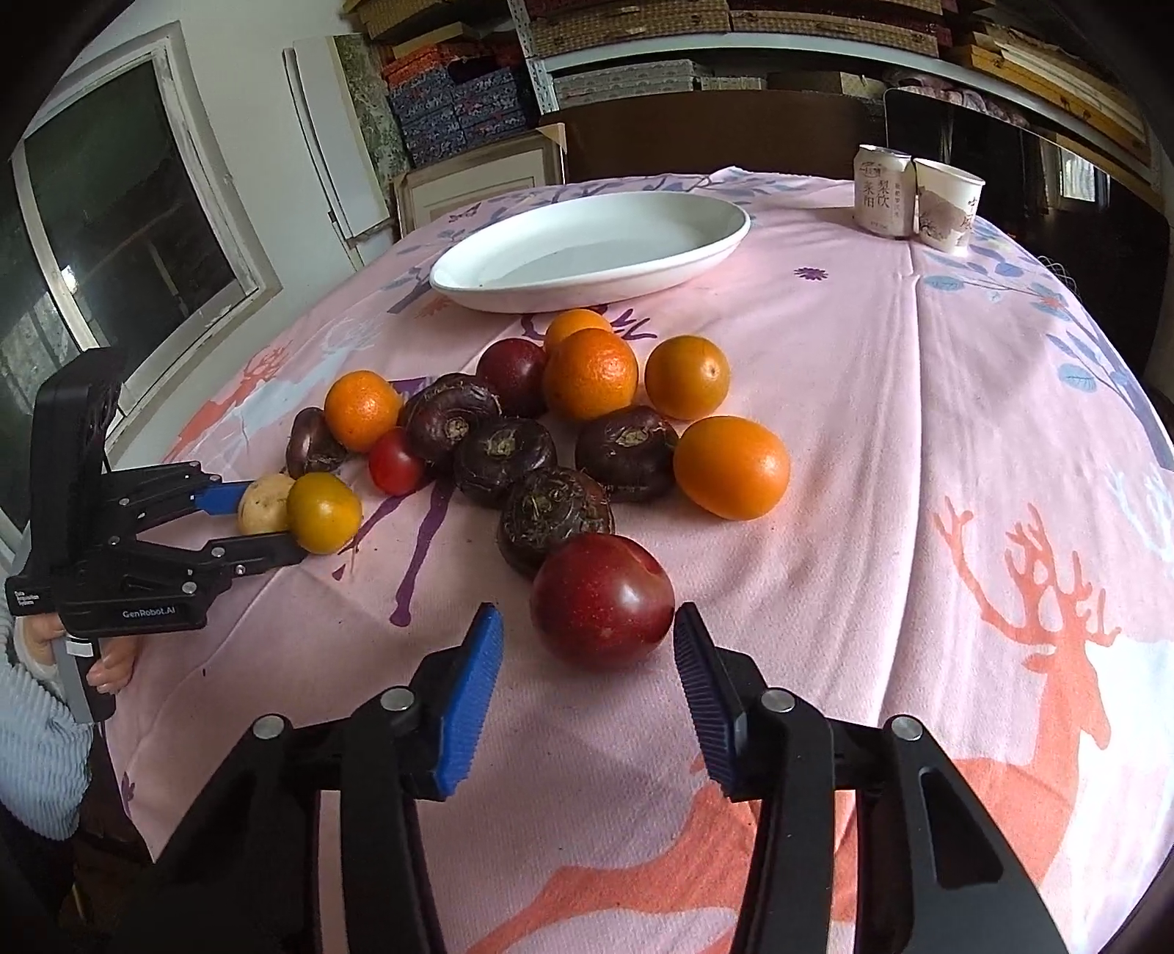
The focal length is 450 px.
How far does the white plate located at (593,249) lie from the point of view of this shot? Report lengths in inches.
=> 13.7 inches.
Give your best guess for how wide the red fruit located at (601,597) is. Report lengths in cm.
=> 3.7 centimeters.
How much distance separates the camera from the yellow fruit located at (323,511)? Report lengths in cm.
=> 17.6 centimeters.
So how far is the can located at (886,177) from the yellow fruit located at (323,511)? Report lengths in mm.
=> 497 millimeters.
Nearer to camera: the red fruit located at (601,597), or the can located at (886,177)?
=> The red fruit.
